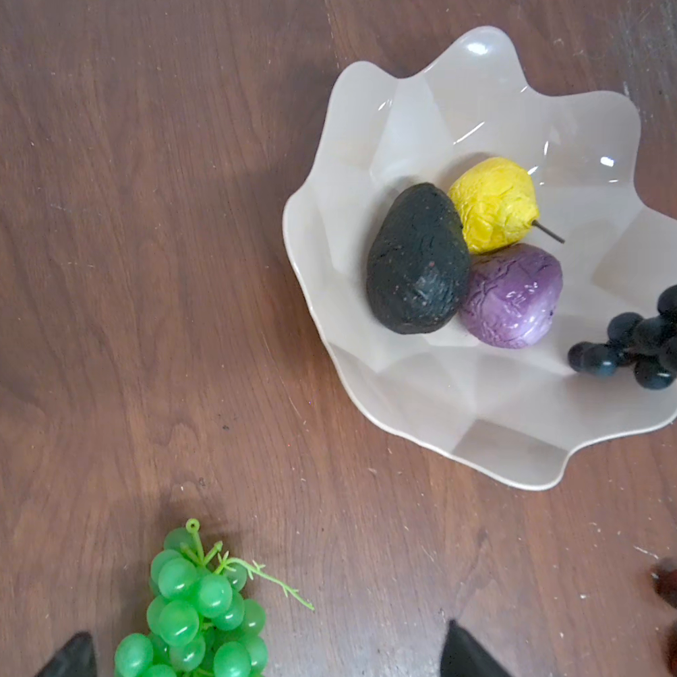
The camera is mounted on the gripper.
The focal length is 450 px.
[request] If someone said the camera shows the avocado on the gripper's left, would you agree or disagree?
[reply] Disagree
[request] Would shifting the gripper slightly leftward, as seen by the camera, bring it nearer to the avocado?
[reply] No
